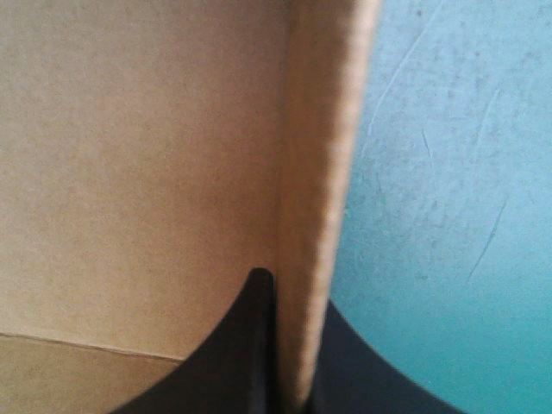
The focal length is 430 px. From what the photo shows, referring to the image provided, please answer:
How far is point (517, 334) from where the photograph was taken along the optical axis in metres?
0.210

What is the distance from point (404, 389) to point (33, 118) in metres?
0.187

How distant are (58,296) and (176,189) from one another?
7.8 centimetres

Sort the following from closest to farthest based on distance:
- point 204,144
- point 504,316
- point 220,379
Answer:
point 220,379, point 204,144, point 504,316

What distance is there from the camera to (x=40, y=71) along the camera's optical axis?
0.186m

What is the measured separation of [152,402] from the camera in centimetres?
6.1

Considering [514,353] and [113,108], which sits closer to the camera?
[113,108]

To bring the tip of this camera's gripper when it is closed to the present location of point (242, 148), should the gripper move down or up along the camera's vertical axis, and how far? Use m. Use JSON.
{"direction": "up", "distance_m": 0.049}

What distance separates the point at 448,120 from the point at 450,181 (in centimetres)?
2.8

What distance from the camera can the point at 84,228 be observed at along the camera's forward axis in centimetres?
19.6

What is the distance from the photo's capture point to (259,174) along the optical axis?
0.185 meters

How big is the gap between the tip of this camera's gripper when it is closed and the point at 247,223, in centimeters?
7.0

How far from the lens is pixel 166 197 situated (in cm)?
18.9

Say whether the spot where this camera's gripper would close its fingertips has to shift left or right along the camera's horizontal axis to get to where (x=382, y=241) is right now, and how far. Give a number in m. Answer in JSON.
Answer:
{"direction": "right", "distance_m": 0.050}

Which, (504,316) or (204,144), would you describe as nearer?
(204,144)

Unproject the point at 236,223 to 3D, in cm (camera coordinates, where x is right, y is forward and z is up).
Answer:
(-1.7, 18.9, -1.6)

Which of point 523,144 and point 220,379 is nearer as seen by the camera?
point 220,379

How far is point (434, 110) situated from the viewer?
0.631 ft

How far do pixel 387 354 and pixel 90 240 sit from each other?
15.3 centimetres

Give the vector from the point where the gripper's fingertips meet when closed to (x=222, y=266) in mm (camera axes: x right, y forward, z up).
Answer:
(-25, 71, -4)

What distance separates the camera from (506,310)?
0.208 m

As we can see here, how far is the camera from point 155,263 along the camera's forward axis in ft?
0.640

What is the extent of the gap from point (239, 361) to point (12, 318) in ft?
0.589

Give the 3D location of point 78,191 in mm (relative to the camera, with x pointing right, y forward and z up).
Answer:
(-89, 194, -2)

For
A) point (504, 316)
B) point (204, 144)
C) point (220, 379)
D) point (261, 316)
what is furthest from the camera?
point (504, 316)

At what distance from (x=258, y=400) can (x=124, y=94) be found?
0.509 ft

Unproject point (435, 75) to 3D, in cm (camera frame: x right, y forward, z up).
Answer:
(7.1, 19.0, 4.9)
